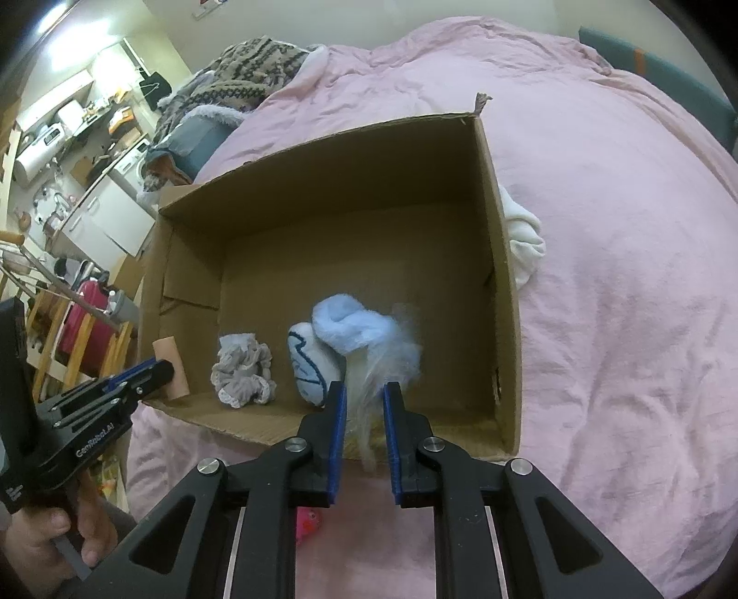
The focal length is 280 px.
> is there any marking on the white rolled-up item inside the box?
yes, it has dark wavy lines on it.
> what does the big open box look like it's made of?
brown cardboard
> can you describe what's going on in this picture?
an open box with a few bundled-up bits of fabric inside is sitting on a bed with pink bedding. dark gripper jaws reach in from the bottom, and a hand is holding another gripper on the left. a cluttered room with white cabinets shows in the background.
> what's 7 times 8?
7 times 8 is 56.
> Can you tell how far the point at (503, 285) is from the camera? No need to be exact.
About 5 inches
